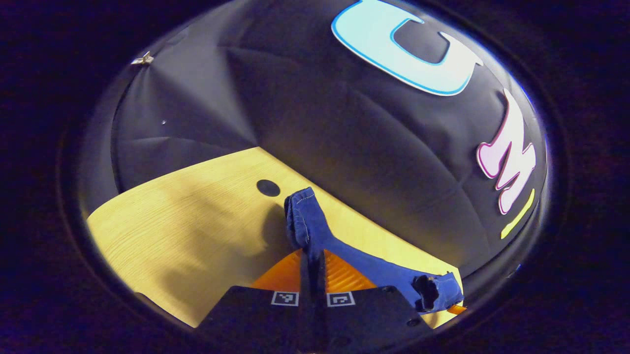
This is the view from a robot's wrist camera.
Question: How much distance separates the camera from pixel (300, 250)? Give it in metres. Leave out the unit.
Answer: 0.133

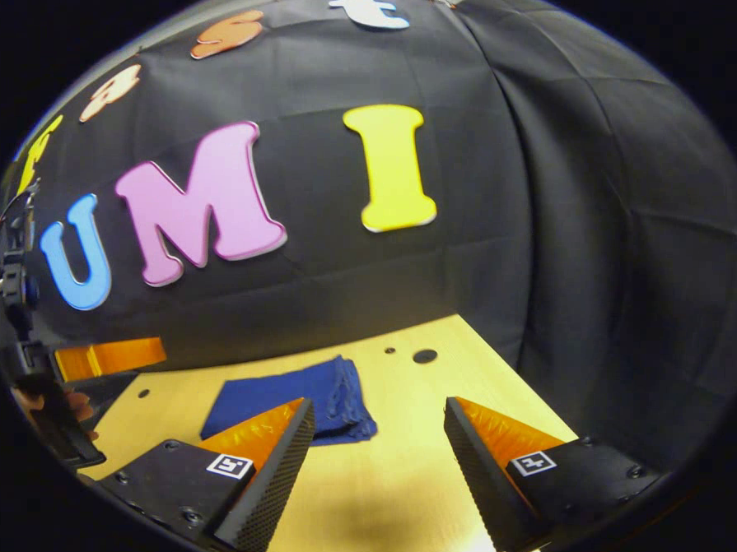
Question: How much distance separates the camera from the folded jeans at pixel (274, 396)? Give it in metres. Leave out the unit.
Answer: 0.465

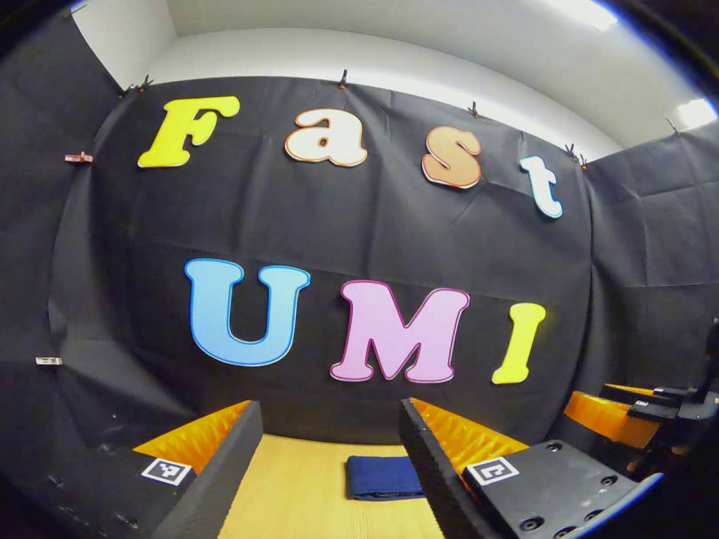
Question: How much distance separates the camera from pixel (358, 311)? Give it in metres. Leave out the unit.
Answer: 0.727

